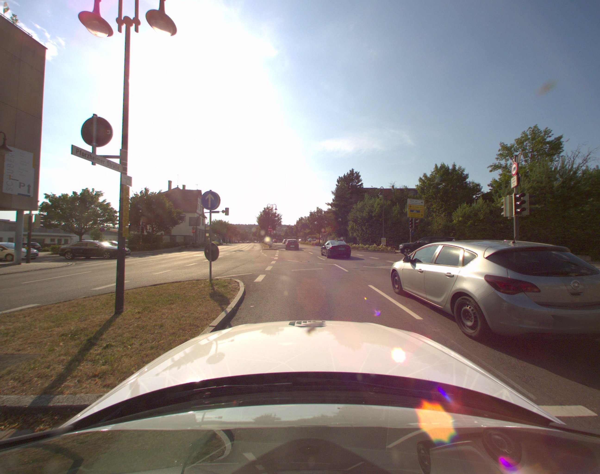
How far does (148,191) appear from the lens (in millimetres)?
34191

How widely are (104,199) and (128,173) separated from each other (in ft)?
112

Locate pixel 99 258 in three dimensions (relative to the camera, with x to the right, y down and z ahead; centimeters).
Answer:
(-1695, 191, 1863)

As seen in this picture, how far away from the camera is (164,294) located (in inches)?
226

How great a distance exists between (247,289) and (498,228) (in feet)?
69.8

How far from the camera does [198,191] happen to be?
48.0m

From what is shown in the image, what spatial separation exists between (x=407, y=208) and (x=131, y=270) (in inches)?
941

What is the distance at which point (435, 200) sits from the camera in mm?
38449

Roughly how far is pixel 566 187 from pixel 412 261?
63.4 feet

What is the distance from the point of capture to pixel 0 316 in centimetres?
423

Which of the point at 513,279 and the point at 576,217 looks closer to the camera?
the point at 513,279

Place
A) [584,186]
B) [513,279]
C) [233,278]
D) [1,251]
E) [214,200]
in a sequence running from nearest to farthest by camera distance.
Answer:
[513,279], [214,200], [233,278], [584,186], [1,251]

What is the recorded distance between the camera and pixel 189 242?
4165 cm

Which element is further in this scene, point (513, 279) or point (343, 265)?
point (343, 265)

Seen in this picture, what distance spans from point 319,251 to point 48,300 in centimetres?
2286

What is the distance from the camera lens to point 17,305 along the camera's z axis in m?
5.23

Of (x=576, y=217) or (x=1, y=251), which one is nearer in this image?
(x=576, y=217)

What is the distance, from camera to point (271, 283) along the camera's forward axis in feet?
24.5

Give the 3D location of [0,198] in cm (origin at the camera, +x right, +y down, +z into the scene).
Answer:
(-1577, -191, 1165)

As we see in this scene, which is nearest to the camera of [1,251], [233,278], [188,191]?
[233,278]

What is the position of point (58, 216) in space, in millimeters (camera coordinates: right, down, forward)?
(-26615, -2048, 24360)

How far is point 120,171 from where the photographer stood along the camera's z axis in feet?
14.3

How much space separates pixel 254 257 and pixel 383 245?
13552 millimetres
